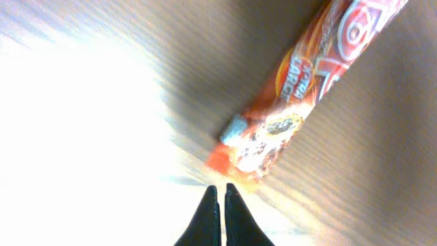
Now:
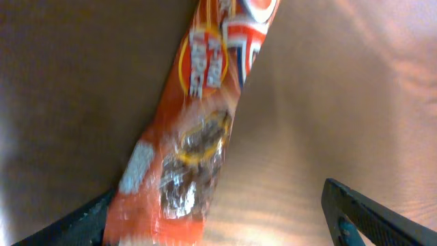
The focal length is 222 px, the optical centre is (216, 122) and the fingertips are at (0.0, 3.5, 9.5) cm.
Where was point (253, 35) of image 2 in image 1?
[337, 69]
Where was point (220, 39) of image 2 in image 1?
[312, 68]
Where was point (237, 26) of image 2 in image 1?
[326, 62]
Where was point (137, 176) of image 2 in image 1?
[233, 136]
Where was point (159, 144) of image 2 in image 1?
[251, 121]
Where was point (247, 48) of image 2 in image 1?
[329, 78]
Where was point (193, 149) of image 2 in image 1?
[271, 132]
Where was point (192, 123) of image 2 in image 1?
[277, 116]
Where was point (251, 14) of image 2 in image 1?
[340, 54]
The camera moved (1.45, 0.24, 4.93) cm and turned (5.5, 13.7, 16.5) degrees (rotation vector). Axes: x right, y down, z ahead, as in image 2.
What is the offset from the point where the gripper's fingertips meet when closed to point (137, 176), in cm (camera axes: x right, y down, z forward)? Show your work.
Match in image 1: (233, 136)
Lens distortion: small
Corrected for the turn = (233, 136) rotated by (-5.5, -13.7, -16.5) degrees = (187, 160)
Shift in x = 187 − 137 = 50 px
Pixels from centre = 187 − 216 = -29 px
Depth = (focal length × move right − pixels from centre × move ahead) / shift = (222 × 1.45 − (-29) × 4.93) / 50 = (321.9 − (-142.97)) / 50 = 464.87 / 50 = 9.3 cm
Right of the camera = (x − centre x) × depth / focal length = (137 − 216) × 9.3 / 222 = -3.3 cm
Down from the camera = (y − centre y) × depth / focal length = (176 − 122) × 9.3 / 222 = 2.3 cm
From the fingertips = (right, down, depth) − fingertips = (-3.3, 2.3, 9.3) − (0.0, 3.5, 9.5) = (-3.3, -1.2, -0.2) cm
If I closed now, would that point be between the fingertips? maybe
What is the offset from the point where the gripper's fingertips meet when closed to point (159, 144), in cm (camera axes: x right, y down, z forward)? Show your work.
Match in image 1: (251, 121)
Lens distortion: small
Corrected for the turn = (251, 121) rotated by (-5.5, -13.7, -16.5) degrees = (200, 140)
Shift in x = 200 − 159 = 41 px
Pixels from centre = 200 − 216 = -16 px
Depth = (focal length × move right − pixels from centre × move ahead) / shift = (222 × 1.45 − (-16) × 4.93) / 41 = (321.9 − (-78.88)) / 41 = 400.78 / 41 = 9.8 cm
Right of the camera = (x − centre x) × depth / focal length = (159 − 216) × 9.8 / 222 = -2.5 cm
Down from the camera = (y − centre y) × depth / focal length = (144 − 122) × 9.8 / 222 = 1.0 cm
From the fingertips = (right, down, depth) − fingertips = (-2.5, 1.0, 9.8) − (0.0, 3.5, 9.5) = (-2.5, -2.5, 0.3) cm
If I closed now, would that point be between the fingertips? no
